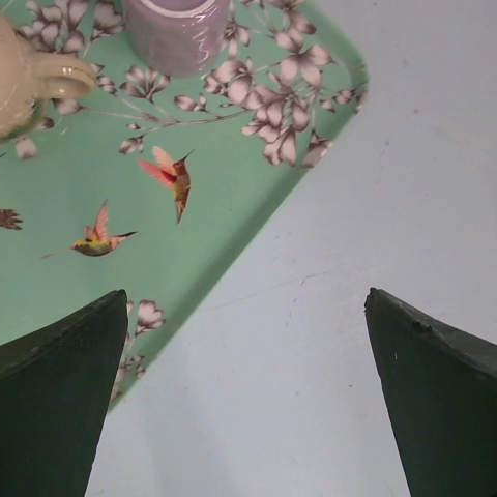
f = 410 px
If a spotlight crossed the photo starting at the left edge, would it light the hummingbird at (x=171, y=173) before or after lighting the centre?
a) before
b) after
a)
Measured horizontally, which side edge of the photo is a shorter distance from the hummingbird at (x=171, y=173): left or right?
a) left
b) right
a)
